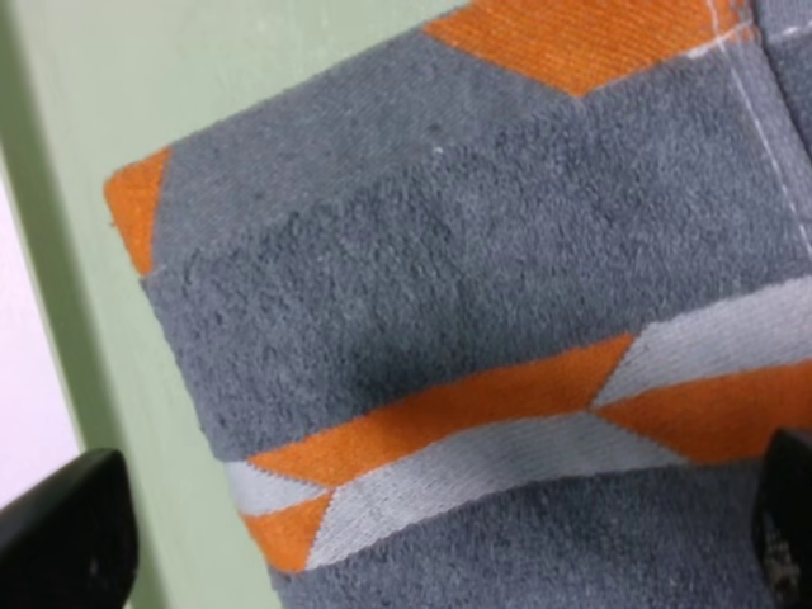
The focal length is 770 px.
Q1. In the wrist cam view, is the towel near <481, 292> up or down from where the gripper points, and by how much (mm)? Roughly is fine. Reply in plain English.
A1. 15 millimeters up in the tool frame.

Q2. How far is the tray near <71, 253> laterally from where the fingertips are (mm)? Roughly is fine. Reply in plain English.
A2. My estimate is 105 millimeters to the left.

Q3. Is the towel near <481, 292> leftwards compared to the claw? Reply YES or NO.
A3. NO

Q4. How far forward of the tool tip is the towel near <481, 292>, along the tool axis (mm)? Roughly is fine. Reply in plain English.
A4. 50 millimeters forward.

